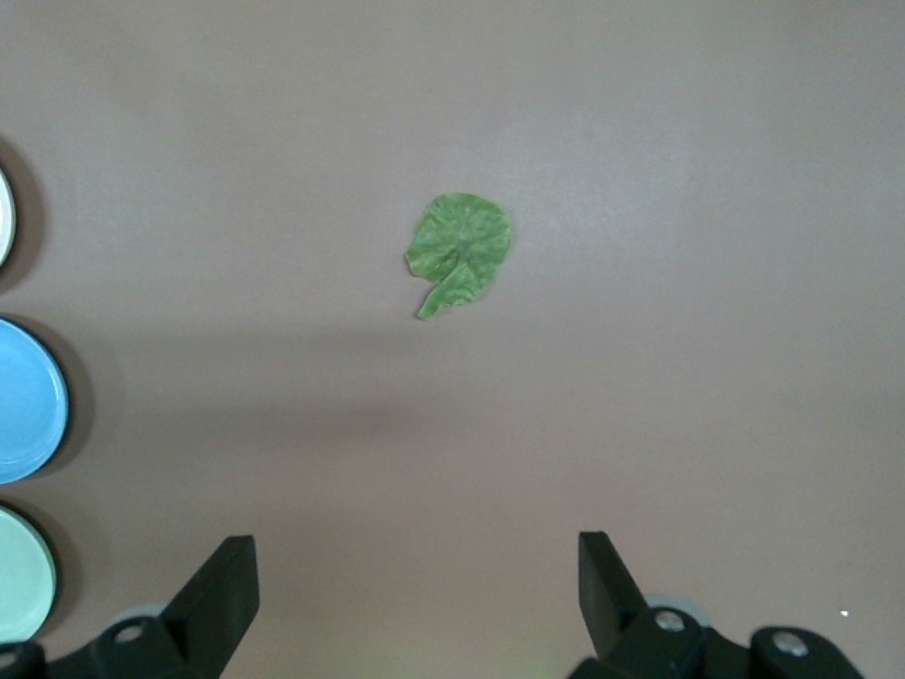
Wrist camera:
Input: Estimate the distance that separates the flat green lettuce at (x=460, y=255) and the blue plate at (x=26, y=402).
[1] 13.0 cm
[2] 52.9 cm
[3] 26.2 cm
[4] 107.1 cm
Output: 2
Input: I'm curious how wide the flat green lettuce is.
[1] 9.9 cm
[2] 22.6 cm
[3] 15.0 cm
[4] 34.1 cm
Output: 1
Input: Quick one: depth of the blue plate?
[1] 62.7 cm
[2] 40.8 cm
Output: 1
